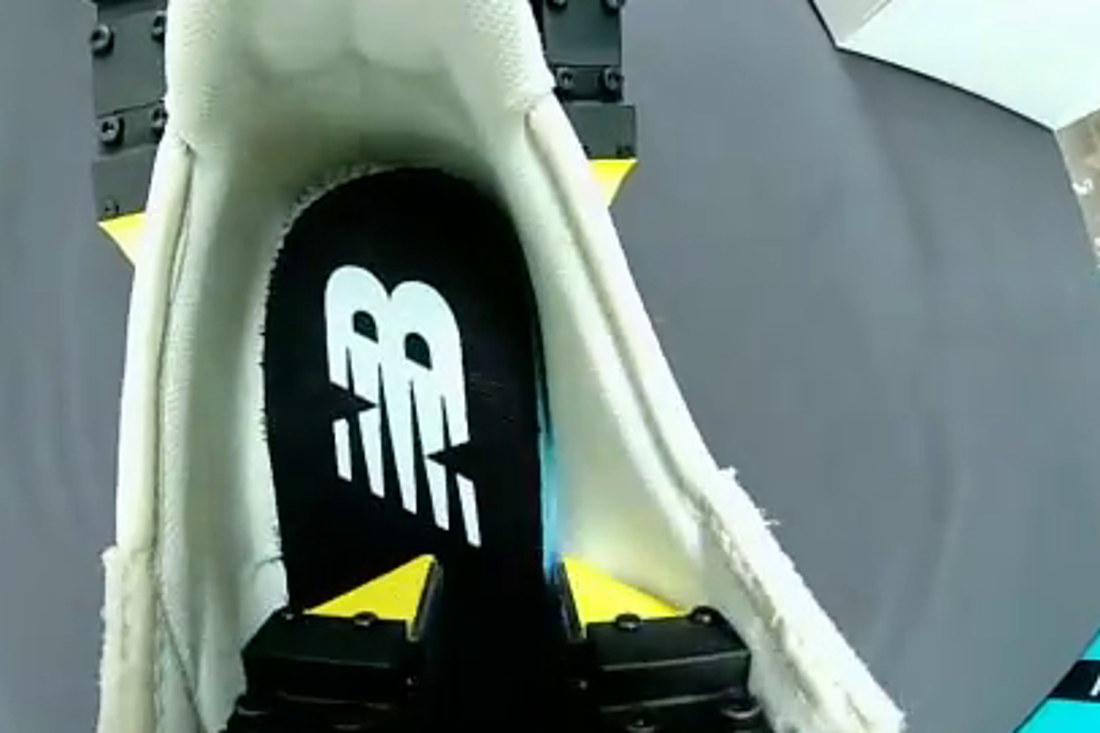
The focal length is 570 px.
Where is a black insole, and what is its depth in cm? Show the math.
Pixel: (401, 315)
Edge pixels: (376, 173), (423, 551)
Size in the image = √((423 − 376)² + (551 − 173)²) = 381 px
Physical size ≈ 7.8 cm
Distance = focal length × physical size / size in the image = 570 × 7.8 / 381 = 11.7 cm
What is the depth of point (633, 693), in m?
0.069
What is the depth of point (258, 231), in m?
0.098
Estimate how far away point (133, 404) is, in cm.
6.9
